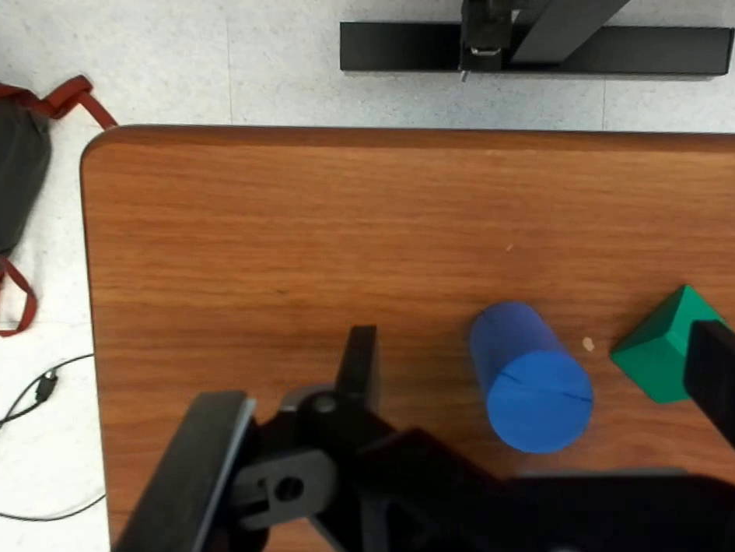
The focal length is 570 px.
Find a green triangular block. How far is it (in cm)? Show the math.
Location: (651, 351)
Endpoints: (638, 384), (713, 309)
Size in the image = sqrt((713 - 638)^2 + (384 - 309)^2) = 106 px
Physical size: about 3.8 cm
Distance = focal length * physical size / size in the image = 570 * 3.8 / 106 = 20.4 cm
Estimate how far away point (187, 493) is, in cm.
8.8
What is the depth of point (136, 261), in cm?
21.4
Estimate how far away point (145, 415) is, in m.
0.224
